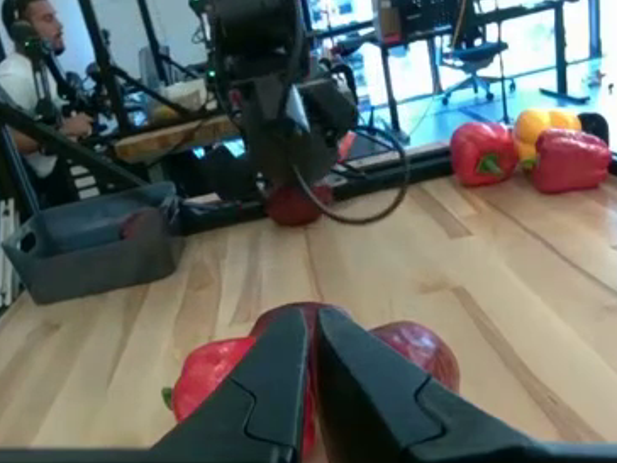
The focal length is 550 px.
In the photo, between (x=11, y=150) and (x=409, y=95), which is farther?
(x=409, y=95)

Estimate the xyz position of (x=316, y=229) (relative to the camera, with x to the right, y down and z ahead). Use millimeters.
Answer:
(8, -2, 681)

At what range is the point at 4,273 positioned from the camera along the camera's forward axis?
673 mm

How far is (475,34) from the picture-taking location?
13.083ft

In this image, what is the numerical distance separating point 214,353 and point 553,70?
4488 mm

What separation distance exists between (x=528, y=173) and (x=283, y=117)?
37.8 cm

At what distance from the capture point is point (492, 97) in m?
4.21

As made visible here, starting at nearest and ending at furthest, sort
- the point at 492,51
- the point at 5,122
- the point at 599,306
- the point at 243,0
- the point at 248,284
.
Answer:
1. the point at 599,306
2. the point at 243,0
3. the point at 248,284
4. the point at 5,122
5. the point at 492,51

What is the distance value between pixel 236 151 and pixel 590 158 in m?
0.39

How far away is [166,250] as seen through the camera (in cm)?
63.5

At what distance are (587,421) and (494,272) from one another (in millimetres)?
193

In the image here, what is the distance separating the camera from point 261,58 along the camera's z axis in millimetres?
492

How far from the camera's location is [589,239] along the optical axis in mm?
516

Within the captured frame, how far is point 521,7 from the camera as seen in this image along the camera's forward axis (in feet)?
13.04

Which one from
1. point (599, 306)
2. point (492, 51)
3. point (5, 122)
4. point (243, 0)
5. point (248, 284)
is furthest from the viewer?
point (492, 51)

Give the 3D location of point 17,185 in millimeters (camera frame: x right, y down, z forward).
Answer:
(-393, -62, 713)

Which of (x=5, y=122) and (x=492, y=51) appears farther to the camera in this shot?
(x=492, y=51)

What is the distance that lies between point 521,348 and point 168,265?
15.92 inches

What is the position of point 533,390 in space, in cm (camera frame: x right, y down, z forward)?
(13.8, 9.9, 34.8)

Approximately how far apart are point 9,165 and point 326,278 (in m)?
0.46

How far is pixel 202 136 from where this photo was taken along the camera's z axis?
109.2cm

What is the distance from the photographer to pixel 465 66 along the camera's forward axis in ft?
13.42

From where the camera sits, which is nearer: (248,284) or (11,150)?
(248,284)
